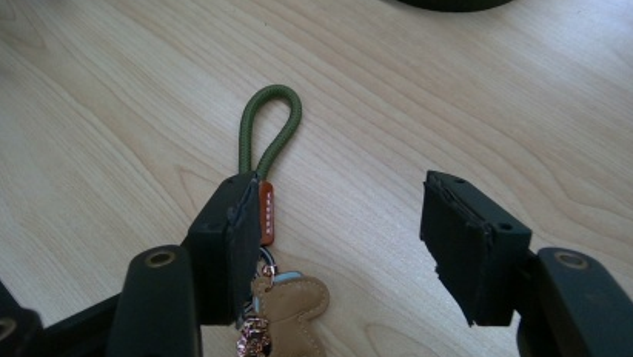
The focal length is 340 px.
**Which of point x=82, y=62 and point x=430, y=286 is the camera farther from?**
Point x=82, y=62.

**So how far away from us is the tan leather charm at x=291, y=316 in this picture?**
15.1 cm.

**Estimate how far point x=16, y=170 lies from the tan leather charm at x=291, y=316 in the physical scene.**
18.1 cm.

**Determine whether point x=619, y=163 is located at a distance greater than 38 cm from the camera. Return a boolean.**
False

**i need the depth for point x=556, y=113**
19.6 cm.

